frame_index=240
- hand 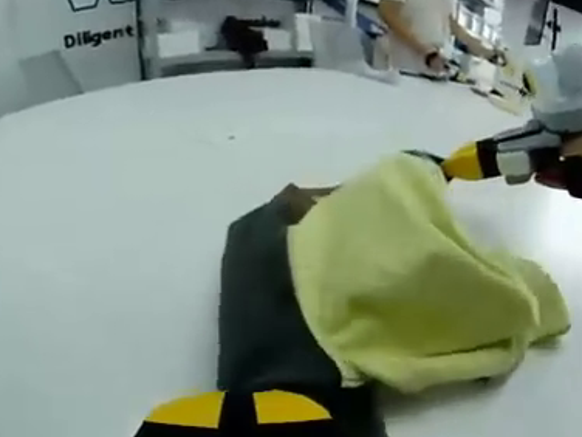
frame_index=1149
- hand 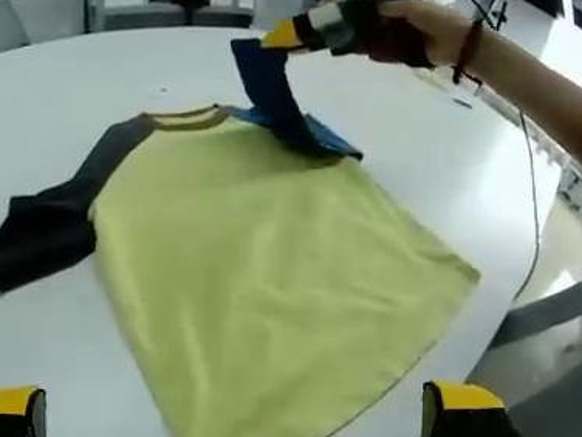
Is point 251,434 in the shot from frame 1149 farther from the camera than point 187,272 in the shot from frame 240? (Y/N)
N.

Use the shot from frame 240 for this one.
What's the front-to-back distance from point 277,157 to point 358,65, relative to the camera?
About 719 mm.

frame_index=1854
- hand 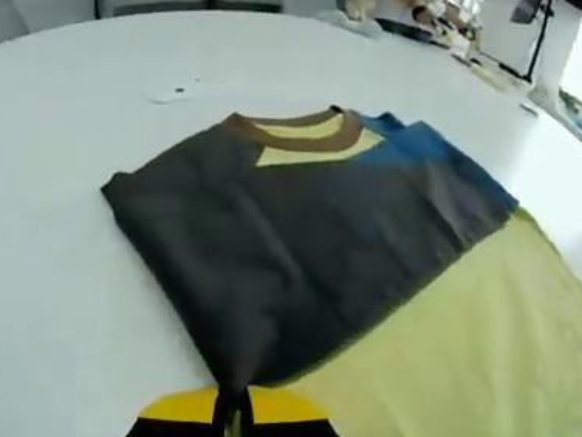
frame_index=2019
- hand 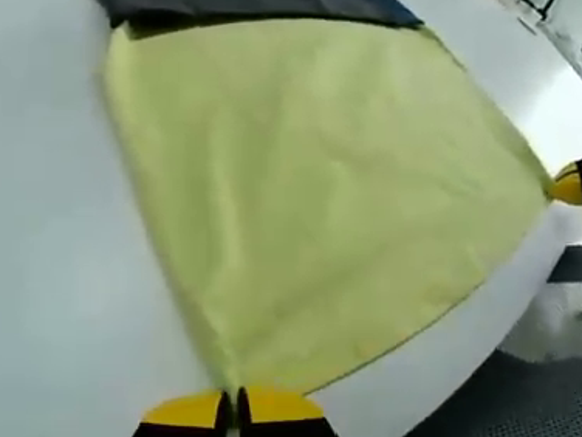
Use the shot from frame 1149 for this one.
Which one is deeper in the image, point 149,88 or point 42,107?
Point 149,88.

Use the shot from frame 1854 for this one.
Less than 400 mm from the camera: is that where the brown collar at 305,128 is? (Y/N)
Y.

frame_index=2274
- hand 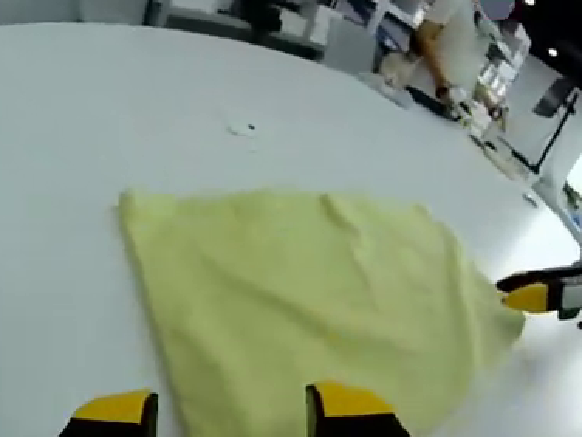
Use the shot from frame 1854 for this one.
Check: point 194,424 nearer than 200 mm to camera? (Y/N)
Y.

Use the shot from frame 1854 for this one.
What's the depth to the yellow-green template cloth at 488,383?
About 143 mm.

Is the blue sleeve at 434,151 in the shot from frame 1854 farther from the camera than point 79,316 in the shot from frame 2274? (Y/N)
Y.

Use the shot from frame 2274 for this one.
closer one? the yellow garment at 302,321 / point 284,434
Point 284,434.

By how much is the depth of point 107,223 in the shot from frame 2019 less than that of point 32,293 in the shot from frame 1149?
62 mm.

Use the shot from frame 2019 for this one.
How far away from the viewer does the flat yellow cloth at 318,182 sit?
About 173 mm.

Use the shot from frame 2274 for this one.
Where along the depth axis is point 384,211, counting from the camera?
About 351 mm.

